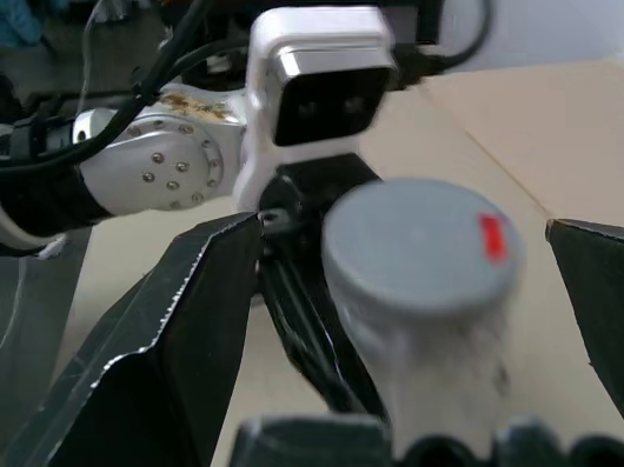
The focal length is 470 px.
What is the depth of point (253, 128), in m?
0.185
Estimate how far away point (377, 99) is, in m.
0.170
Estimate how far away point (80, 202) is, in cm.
23.2
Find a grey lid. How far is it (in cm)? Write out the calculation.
Location: (409, 248)
Edge pixels: (323, 248), (520, 248)
Size in pixels = 520 - 323 = 197 px
True size: about 4.3 cm
Distance = focal length * true size / size in pixels = 470 * 4.3 / 197 = 10.3 cm
